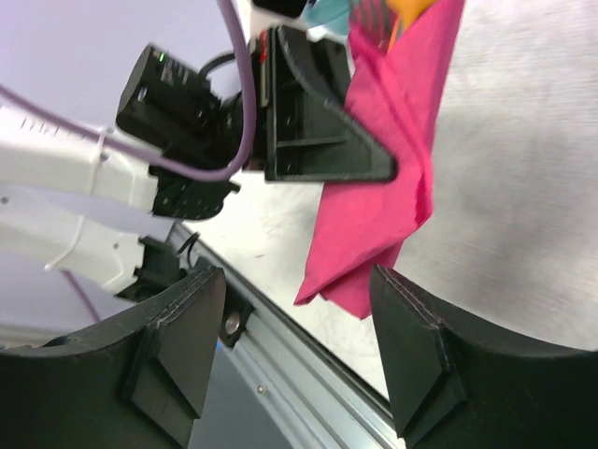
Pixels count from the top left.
Question: Let me know the depth of the spot at (435, 432). Report lengths in cm. Roughly is fine.
Answer: 8

Question: How far is the spot at (521, 205) from where the picture was taken (cm)? Roughly is fine.
Answer: 28

Question: If you measured straight from the spot at (435, 432) to the spot at (227, 66) with a ruler, what would you get (cm)? Roughly is fine.
Answer: 81

Question: Guess how far the spot at (563, 339) is from the lens. Report lengths in cm. Roughly is fine.
Answer: 23

Question: How far is the spot at (227, 66) from me, looking through this camera (cm)? Roughly is fine.
Answer: 78

Question: What's the length of the vector from the spot at (58, 99) to the spot at (563, 339) (cm)? Roughly is fine.
Answer: 76

Question: How far would I have to move to get from the spot at (521, 205) to the spot at (109, 222) in a straight line (cm)? Roughly is fine.
Answer: 71

Question: Estimate depth: the spot at (58, 99). Report lengths in cm. Roughly is fine.
Answer: 63

